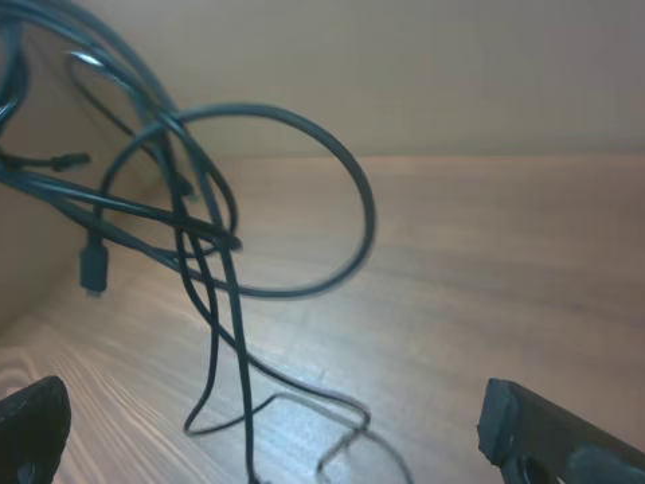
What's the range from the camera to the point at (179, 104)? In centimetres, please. 91.6 centimetres from the camera.
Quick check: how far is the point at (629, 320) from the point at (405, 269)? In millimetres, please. It comes to 216 millimetres.
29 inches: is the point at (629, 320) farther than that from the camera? no
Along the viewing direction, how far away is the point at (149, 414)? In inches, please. Looks like 20.6 inches.
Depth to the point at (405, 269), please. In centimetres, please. The depth is 53.2 centimetres.
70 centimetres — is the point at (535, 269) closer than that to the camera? yes
